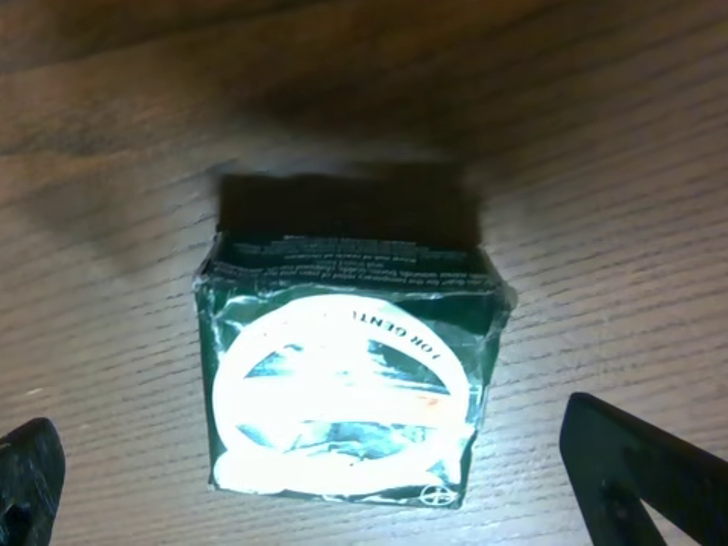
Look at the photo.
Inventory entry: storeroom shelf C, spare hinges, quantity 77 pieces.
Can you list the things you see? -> I see a small green and white box, a wood-grain surface and two dark gripper fingers.
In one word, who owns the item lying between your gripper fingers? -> Unknown; a photo can't tell me who owns it.
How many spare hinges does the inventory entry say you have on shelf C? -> 77 pieces
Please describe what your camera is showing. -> A shiny green box with a white curved band lies on a brown wood-grain surface, with my dark gripper fingers at the lower left and right edges.
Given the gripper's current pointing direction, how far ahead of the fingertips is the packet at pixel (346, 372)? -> About 1.5 cm.
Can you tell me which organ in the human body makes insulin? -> The pancreas
